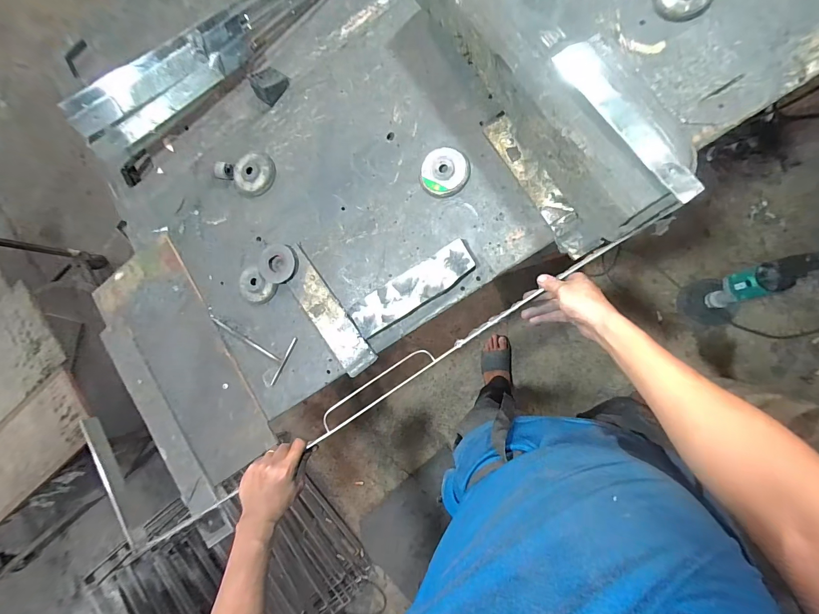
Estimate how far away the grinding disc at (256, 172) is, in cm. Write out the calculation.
Endpoints: (232, 173), (276, 173)
Actual size ~ 8.4 cm
Apparent size = 276 - 232 = 44 px
Focal length ~ 350 px
Distance from the camera = focal length * actual size / apparent size = 350 * 8.4 / 44 = 66.8 cm
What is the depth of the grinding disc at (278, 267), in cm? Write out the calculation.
Endpoints: (278, 244), (278, 284)
Actual size ~ 7.5 cm
Apparent size = 284 - 244 = 40 px
Distance from the camera = focal length * actual size / apparent size = 350 * 7.5 / 40 = 65.6 cm
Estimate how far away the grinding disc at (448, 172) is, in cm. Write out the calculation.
Endpoints: (444, 146), (444, 197)
Actual size ~ 8.8 cm
Apparent size = 197 - 146 = 51 px
Distance from the camera = focal length * actual size / apparent size = 350 * 8.8 / 51 = 60.4 cm
